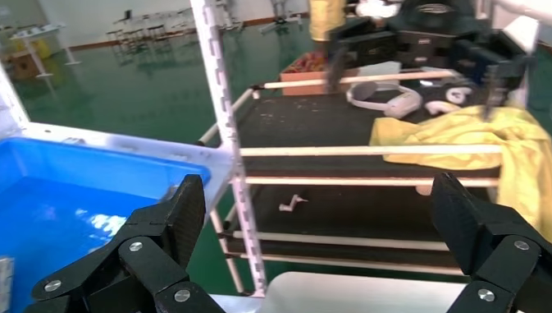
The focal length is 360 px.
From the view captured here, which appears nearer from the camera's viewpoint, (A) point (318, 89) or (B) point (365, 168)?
(B) point (365, 168)

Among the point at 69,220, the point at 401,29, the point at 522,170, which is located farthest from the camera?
the point at 522,170

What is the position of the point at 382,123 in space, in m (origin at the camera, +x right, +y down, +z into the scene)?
(0.367, -0.112, 1.208)

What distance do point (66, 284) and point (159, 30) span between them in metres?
6.816

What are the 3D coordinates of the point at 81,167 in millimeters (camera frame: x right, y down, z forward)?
(-317, 18, 600)

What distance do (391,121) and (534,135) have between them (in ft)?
1.376

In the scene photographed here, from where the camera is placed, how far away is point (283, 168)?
3.850 ft

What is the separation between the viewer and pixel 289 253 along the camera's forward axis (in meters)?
1.378

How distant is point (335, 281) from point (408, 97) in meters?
0.845

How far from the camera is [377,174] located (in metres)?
1.091

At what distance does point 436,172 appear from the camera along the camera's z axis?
103.3 cm

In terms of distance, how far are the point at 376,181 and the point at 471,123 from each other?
0.330 metres

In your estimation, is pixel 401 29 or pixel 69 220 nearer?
pixel 401 29

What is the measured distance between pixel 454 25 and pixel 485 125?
0.862 meters

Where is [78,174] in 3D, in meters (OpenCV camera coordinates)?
(-0.327, 0.030, 0.609)

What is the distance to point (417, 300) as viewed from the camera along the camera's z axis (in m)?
0.683

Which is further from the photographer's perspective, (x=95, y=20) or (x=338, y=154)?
(x=95, y=20)

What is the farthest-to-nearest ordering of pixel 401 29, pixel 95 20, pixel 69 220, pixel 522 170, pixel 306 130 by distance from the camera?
1. pixel 95 20
2. pixel 306 130
3. pixel 522 170
4. pixel 69 220
5. pixel 401 29

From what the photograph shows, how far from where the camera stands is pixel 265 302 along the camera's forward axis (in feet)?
2.427

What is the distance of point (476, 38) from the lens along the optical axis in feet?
0.885

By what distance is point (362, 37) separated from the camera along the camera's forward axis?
28.0 centimetres

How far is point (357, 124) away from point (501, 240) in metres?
1.258

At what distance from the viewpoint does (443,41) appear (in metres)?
0.274
